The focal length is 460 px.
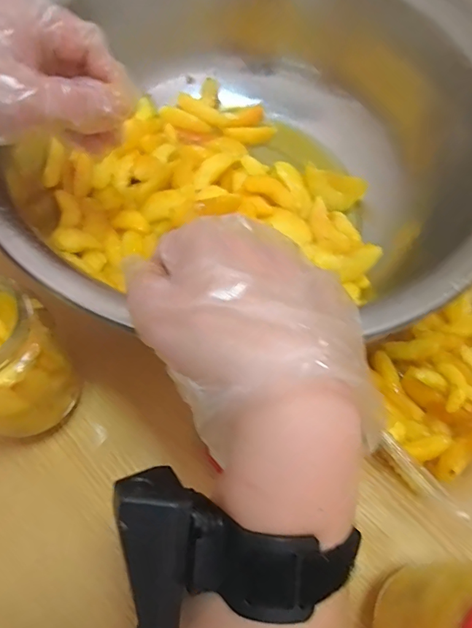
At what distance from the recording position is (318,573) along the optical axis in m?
0.172

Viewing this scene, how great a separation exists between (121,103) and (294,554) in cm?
26.1

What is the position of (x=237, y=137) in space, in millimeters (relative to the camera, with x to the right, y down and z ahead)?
(-1, -161, 460)

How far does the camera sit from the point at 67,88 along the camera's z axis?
0.269 meters

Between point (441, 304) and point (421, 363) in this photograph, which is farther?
point (421, 363)

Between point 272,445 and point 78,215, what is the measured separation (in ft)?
0.921

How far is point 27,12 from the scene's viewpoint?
0.259m

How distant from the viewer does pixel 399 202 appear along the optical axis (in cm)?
41.0

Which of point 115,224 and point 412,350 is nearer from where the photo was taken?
point 412,350

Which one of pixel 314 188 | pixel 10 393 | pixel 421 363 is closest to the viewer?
pixel 10 393

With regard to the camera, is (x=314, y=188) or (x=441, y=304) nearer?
(x=441, y=304)

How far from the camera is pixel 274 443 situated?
0.172 metres

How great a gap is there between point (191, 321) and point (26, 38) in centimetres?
19.3

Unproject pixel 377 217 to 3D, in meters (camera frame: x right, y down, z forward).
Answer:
(0.120, -0.080, 0.425)

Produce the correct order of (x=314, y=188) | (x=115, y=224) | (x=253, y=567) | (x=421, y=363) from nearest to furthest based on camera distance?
(x=253, y=567) < (x=421, y=363) < (x=115, y=224) < (x=314, y=188)

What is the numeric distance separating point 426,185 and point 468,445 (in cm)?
20.4

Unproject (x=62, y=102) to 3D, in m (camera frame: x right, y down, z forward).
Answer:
(-0.098, -0.116, 0.269)

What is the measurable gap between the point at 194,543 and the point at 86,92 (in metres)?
0.250

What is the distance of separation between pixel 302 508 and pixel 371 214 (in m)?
0.316

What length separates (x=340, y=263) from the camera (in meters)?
0.354

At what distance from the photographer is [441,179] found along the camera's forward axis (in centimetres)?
38.4

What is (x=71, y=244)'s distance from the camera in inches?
13.20

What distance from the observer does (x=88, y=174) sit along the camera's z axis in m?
0.401
